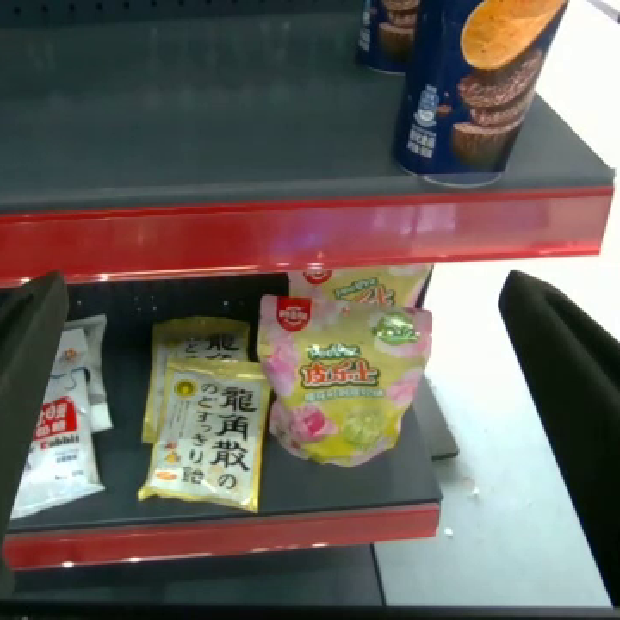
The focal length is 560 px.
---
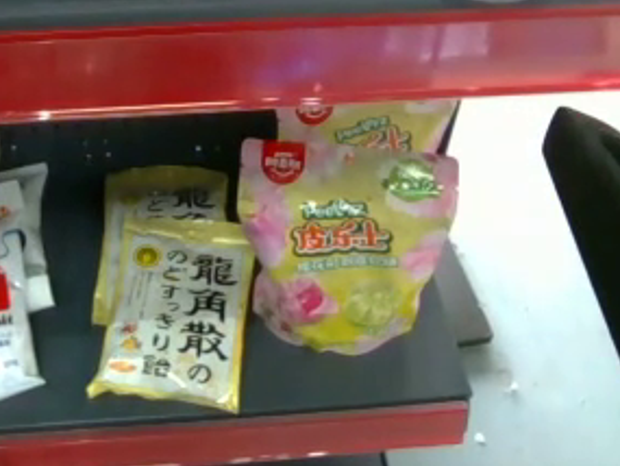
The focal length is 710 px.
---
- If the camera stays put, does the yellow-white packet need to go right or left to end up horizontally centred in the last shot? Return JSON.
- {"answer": "right"}
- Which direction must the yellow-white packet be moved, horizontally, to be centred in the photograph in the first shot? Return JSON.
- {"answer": "right"}
